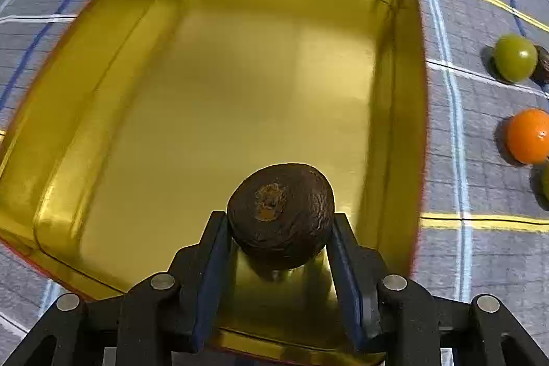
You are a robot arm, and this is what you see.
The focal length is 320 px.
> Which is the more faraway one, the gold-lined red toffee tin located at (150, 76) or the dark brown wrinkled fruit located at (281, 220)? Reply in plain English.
When the gold-lined red toffee tin located at (150, 76) and the dark brown wrinkled fruit located at (281, 220) are compared by camera distance, the farther is the gold-lined red toffee tin.
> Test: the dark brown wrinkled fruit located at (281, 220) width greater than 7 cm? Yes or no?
No.
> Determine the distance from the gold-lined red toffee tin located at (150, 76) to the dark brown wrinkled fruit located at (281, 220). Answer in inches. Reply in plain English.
Going straight from the gold-lined red toffee tin located at (150, 76) to the dark brown wrinkled fruit located at (281, 220) covers 5.0 in.
